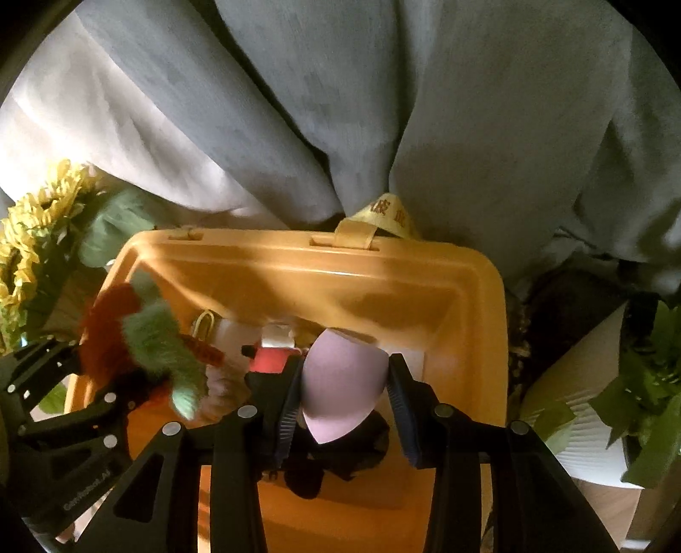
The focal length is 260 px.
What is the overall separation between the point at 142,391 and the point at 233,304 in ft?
0.456

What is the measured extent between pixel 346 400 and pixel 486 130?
11.7cm

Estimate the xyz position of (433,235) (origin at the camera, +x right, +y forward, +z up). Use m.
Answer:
(0.049, 0.137, 0.032)

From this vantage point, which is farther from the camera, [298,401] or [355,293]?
[355,293]

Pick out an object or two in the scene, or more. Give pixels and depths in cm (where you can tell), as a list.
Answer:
- yellow strap (383, 217): 11.9 cm
- white pot (596, 426)
- bin (477, 323): 11.8 cm
- red-and-white toy (273, 353): 18.1 cm
- pink egg-shaped sponge (343, 385): 9.9 cm
- black plush (341, 460): 15.5 cm

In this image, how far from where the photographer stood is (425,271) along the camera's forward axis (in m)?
0.138

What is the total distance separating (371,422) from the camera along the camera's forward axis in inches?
6.67

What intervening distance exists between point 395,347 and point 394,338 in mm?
20

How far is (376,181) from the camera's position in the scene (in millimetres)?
160

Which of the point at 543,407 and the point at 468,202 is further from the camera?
the point at 543,407

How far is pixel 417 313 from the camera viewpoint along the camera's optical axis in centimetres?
17.2

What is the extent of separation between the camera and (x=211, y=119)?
0.355 ft

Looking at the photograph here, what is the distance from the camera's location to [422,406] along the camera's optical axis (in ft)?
0.257

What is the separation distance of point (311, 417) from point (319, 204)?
0.464 ft

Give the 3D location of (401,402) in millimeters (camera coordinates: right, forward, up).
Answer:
(20, 84, -38)

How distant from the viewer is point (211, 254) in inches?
6.48

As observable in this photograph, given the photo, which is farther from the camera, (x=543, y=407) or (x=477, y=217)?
(x=543, y=407)

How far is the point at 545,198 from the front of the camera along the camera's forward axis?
0.092 m
